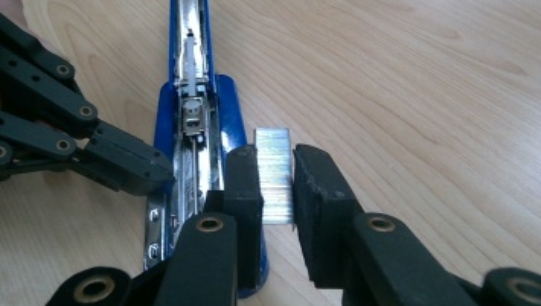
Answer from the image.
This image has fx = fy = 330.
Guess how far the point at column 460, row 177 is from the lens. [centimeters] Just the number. 18.9
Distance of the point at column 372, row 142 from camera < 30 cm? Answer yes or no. yes
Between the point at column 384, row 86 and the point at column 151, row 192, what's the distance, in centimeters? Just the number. 16.3
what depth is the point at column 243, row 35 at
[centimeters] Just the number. 25.2
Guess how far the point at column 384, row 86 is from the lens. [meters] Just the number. 0.226
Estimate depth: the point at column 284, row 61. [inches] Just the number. 9.3
